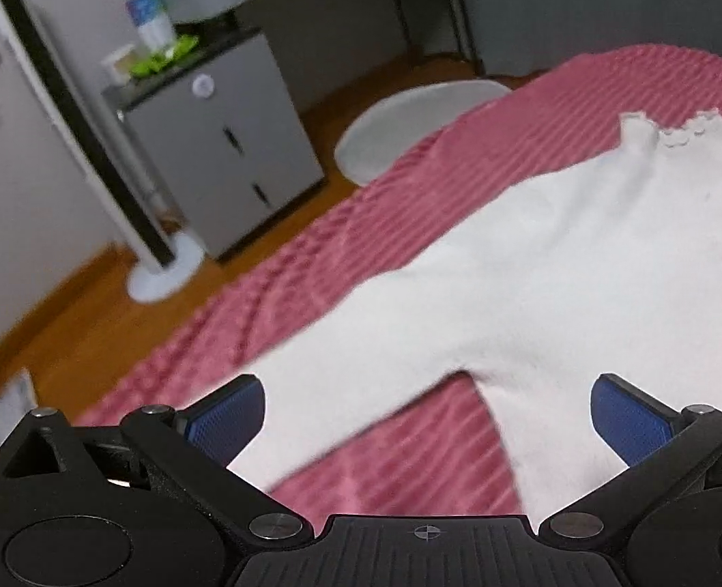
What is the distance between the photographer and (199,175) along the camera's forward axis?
3.915 feet

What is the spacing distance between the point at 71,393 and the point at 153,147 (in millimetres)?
713

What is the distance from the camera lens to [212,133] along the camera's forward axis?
1.154 meters

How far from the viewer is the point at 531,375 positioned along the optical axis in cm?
30.2

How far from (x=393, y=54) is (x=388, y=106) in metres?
0.327

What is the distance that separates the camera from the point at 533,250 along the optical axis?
37.0 cm

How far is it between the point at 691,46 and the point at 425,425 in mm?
1246

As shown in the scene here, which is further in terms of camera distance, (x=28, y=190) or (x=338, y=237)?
(x=28, y=190)

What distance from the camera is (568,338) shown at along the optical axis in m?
0.312

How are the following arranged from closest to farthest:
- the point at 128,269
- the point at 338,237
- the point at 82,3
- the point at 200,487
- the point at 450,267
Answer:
the point at 200,487, the point at 450,267, the point at 338,237, the point at 82,3, the point at 128,269

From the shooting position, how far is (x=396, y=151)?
1.411 meters

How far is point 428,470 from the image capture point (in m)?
0.287

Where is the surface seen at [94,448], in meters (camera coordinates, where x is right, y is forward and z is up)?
(-0.055, 0.090, -0.032)

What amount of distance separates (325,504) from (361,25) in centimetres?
174.0

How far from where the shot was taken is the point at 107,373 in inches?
48.94

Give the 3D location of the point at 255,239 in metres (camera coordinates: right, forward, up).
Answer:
(-0.293, 1.383, 0.144)

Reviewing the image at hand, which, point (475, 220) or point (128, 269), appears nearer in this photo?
point (475, 220)

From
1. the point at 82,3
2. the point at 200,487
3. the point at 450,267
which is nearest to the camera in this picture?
the point at 200,487

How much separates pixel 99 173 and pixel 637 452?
1344mm

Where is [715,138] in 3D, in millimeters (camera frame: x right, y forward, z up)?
(317, 362, 136)

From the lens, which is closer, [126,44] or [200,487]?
[200,487]

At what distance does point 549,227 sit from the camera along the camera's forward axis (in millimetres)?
378

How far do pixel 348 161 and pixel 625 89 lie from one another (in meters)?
1.075
